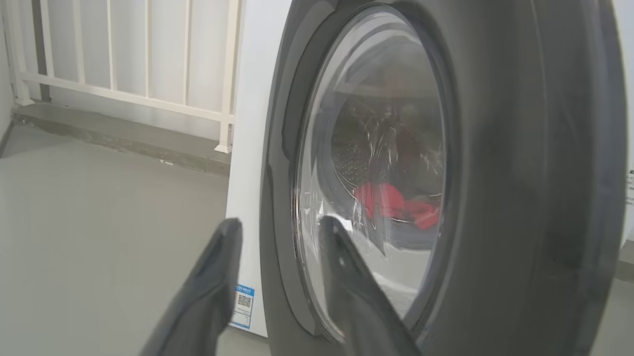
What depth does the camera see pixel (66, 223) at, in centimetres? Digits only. 95.7
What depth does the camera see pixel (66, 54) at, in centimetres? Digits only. 150.1
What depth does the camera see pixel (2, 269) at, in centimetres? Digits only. 72.9
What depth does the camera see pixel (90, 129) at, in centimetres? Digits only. 154.9
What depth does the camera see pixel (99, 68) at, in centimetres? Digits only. 150.5
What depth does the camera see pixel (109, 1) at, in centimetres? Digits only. 137.8
